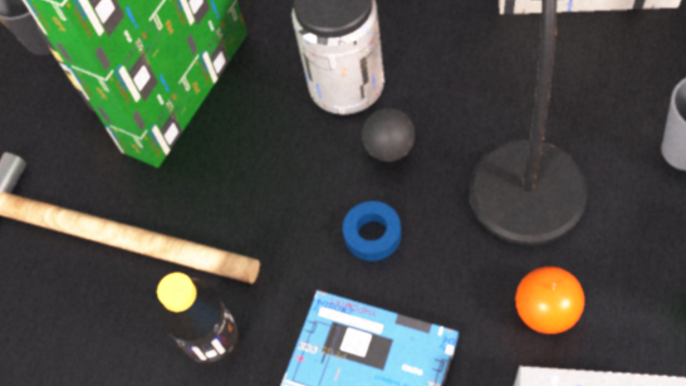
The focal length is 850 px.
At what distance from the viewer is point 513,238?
34.14 inches

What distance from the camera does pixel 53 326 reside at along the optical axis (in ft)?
2.915

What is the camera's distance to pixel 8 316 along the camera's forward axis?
0.899m

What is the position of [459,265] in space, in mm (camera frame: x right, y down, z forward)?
(120, 75, 874)

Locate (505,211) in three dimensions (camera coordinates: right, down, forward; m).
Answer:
(0.168, 0.020, 0.877)

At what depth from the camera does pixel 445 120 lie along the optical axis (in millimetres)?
958

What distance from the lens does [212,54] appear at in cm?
98.5

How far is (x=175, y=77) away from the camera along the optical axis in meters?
0.928

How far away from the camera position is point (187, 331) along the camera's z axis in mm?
761

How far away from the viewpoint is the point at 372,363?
0.814 metres

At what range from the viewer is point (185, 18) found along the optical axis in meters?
0.904

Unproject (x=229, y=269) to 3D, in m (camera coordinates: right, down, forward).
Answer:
(-0.116, 0.079, 0.874)
